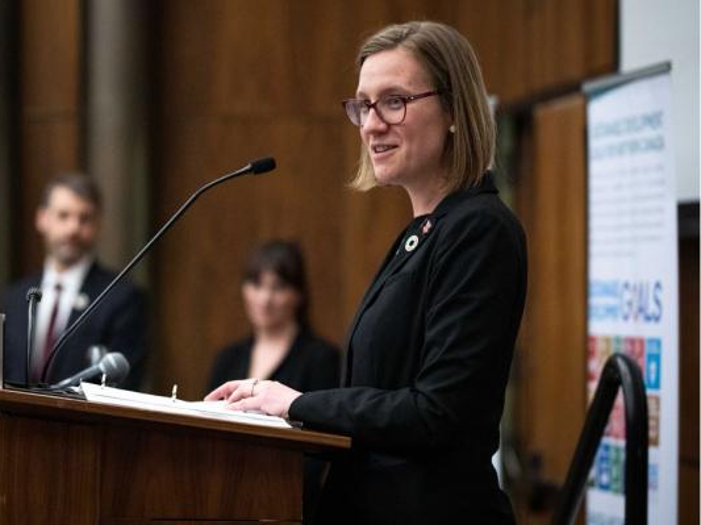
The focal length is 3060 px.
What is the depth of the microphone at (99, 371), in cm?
564.1
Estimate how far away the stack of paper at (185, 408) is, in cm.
482.8
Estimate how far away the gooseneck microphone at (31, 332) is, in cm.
509.8
